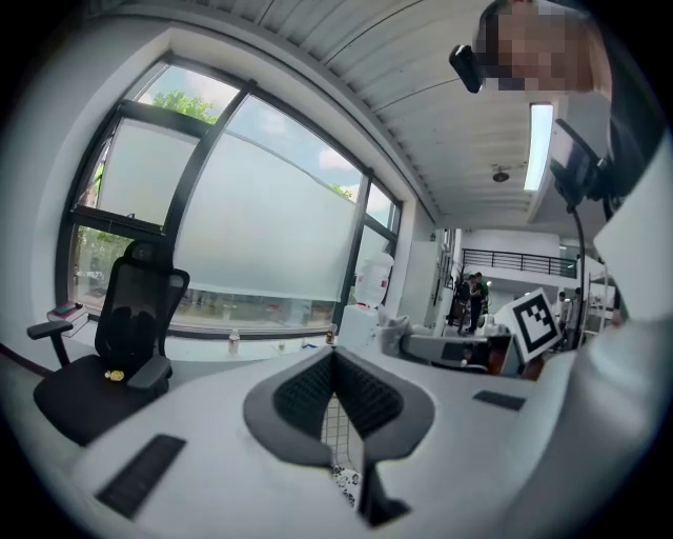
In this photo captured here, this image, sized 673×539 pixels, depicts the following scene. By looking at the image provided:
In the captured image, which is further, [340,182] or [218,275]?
[340,182]

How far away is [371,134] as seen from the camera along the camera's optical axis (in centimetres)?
141.4

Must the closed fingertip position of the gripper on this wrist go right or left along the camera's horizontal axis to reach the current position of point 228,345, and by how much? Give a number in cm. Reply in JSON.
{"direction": "left", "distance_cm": 77.8}

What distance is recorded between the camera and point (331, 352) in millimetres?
100

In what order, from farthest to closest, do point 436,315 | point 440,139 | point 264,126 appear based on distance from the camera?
1. point 436,315
2. point 440,139
3. point 264,126

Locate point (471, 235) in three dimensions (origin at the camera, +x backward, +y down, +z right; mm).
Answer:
(-5865, -1534, 6333)

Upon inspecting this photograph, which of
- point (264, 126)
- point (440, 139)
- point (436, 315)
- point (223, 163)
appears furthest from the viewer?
point (436, 315)

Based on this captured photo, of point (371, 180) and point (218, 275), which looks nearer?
point (218, 275)

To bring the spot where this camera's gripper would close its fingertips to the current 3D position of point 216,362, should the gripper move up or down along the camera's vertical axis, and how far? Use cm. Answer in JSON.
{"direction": "down", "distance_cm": 52.3}

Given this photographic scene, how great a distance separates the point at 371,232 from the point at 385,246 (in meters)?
0.418

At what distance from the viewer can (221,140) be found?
0.863m

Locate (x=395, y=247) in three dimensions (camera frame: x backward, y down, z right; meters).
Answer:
(-2.447, -0.335, 1.003)

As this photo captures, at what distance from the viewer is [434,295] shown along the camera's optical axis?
80.56 inches

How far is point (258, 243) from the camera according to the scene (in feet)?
3.979

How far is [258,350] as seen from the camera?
1.065m

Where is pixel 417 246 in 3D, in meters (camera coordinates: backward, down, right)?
(-2.170, -0.322, 1.244)

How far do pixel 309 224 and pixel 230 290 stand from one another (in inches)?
35.84

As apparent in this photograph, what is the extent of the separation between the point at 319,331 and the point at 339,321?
0.283 metres

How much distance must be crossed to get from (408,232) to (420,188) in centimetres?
72.8

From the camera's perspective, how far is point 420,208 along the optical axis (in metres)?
2.444

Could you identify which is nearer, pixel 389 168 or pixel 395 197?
pixel 389 168

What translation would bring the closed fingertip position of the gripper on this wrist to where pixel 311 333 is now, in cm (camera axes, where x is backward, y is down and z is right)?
(-147.3, 62.2, -23.6)

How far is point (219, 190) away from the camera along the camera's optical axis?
3.120 feet

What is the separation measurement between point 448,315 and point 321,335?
9.045 ft

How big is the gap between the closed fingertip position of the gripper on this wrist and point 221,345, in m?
1.266

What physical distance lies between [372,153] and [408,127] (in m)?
0.519

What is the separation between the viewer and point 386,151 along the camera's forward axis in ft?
5.282
